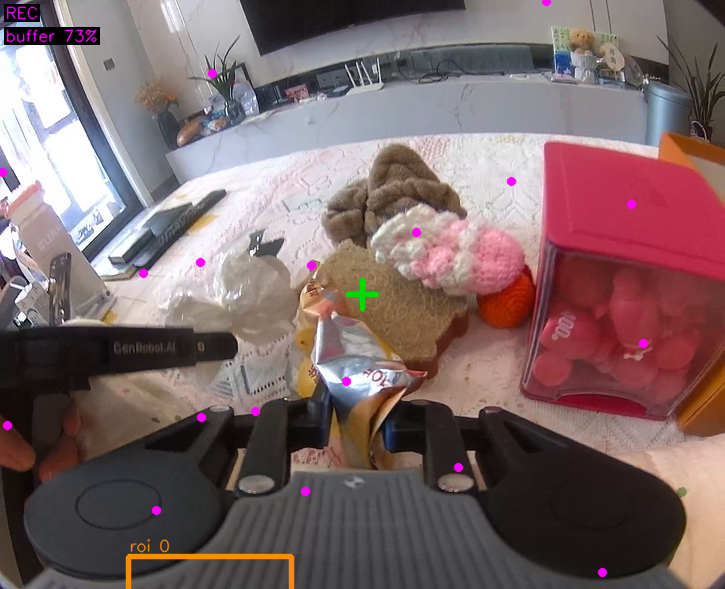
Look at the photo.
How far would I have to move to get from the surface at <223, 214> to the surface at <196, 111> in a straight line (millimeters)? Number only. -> 2191
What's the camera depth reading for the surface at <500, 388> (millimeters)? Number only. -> 199
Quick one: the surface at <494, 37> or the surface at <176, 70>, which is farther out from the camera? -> surface at <176, 70>
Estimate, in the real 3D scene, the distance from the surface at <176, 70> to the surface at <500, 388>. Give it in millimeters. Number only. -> 2727
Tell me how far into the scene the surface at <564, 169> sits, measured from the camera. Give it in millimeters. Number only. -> 142
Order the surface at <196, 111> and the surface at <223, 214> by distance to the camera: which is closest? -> surface at <223, 214>
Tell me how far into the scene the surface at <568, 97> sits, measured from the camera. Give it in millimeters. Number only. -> 1127
